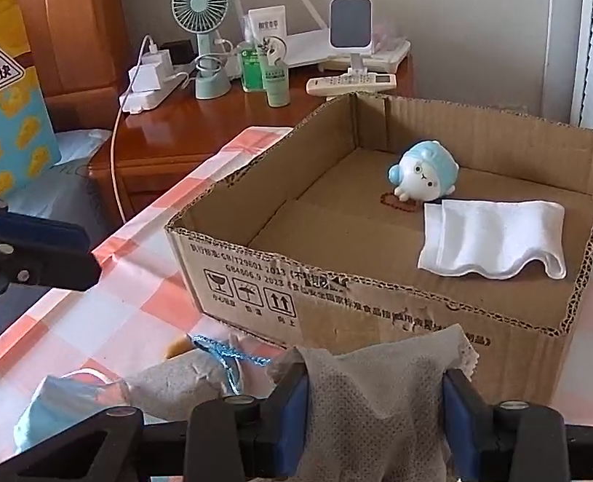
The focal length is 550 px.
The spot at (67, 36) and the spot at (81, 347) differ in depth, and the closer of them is the spot at (81, 347).
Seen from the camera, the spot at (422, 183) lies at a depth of 409 millimetres.
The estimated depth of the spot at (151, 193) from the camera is 769 millimetres.
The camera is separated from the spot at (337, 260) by 387 millimetres.
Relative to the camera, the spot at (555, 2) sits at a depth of 851 millimetres.
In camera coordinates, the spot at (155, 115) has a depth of 861 millimetres.
